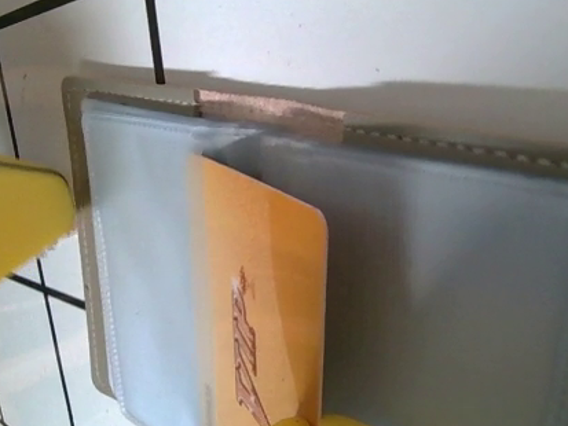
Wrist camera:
Prompt: 24 centimetres: is the orange credit card near (264,311) farther than that from the camera? Answer yes or no.
Response: No.

Prompt: The spot at (230,296) — depth? A rough figure will do. Say it as you would aloud.
Response: Eleven centimetres.

Prompt: The spot at (462,43) or the spot at (187,276), which one's closer?
Response: The spot at (462,43).

Prompt: Give me the depth of the spot at (167,271). A rough figure will do. Say it as you would aloud.
Response: Fourteen centimetres.

Prompt: I need to know which of the spot at (264,62) and the spot at (47,368) is farther from the camera.
Response: The spot at (47,368).

